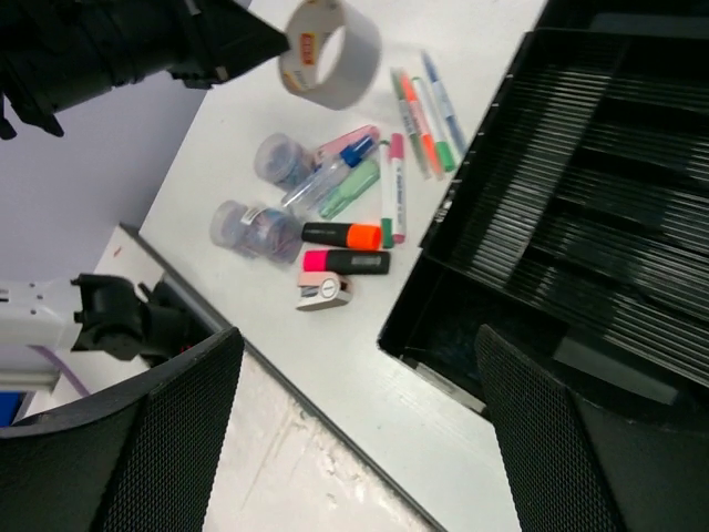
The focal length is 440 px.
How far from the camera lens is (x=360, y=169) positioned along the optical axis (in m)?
0.482

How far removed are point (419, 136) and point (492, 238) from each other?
14.5 cm

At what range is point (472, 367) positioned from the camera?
37.4cm

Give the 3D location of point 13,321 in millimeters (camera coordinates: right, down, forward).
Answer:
(-344, 48, 424)

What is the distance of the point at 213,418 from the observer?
121 millimetres

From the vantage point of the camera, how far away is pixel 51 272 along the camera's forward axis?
721 mm

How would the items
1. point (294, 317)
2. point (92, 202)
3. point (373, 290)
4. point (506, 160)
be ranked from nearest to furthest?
point (506, 160) → point (373, 290) → point (294, 317) → point (92, 202)

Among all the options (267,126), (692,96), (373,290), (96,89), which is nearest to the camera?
(96,89)

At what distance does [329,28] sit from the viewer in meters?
0.381

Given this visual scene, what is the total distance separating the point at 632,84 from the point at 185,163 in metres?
0.622

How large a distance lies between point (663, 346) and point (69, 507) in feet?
1.135

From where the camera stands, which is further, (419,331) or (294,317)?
(294,317)

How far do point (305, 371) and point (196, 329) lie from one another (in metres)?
0.188

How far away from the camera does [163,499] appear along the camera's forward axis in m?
0.091

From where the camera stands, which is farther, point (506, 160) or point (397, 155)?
point (397, 155)

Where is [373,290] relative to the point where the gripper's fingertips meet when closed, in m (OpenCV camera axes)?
(0.012, 0.001, 0.300)

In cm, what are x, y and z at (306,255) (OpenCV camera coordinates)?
(-6.4, -2.0, 49.0)

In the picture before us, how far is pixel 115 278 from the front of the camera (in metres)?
0.509

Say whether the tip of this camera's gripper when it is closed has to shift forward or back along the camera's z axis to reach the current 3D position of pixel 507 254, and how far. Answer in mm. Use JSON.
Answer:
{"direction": "forward", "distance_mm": 226}

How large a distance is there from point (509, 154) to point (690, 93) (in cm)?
13.6

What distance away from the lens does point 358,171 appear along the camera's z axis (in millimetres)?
483

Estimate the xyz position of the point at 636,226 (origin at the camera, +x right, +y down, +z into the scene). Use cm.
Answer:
(20.5, -3.5, 32.4)

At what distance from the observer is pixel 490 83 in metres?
0.428

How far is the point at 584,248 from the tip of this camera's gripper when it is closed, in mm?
263

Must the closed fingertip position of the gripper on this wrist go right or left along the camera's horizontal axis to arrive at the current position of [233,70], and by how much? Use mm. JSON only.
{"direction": "left", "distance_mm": 101}

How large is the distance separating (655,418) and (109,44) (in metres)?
0.350
